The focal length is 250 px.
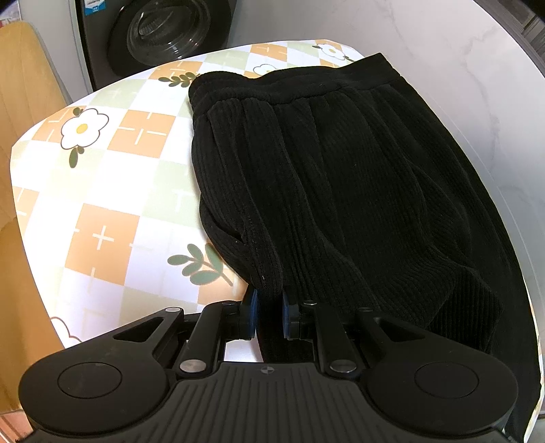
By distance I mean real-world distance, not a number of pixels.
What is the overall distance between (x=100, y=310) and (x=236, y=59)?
0.32 meters

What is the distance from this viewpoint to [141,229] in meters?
0.17

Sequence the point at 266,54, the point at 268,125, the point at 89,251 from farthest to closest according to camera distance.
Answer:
the point at 266,54
the point at 268,125
the point at 89,251

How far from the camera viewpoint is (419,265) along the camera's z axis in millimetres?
212

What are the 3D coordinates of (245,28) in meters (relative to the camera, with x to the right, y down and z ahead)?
(-0.107, -0.818, 0.787)

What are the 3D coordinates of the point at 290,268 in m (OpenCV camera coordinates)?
(0.012, 0.027, 0.170)

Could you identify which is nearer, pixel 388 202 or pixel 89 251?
pixel 89 251

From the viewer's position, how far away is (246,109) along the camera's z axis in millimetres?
207

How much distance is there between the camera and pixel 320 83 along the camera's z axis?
10.08 inches

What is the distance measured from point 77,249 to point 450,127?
0.73 metres

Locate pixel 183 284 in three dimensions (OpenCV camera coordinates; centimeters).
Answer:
(-6.2, 3.9, 16.8)

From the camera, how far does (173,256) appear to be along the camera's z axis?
0.17 metres

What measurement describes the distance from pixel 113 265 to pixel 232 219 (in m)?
0.10

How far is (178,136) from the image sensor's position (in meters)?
0.21

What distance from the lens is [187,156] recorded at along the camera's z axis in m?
0.21

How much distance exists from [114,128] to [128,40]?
74.5cm

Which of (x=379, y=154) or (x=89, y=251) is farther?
(x=379, y=154)

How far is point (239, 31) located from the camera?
0.82m

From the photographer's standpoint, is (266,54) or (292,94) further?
(266,54)

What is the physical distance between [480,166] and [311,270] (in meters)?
0.60

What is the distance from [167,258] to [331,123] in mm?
200

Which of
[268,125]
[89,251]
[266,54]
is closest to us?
[89,251]

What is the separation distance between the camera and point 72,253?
14.8cm
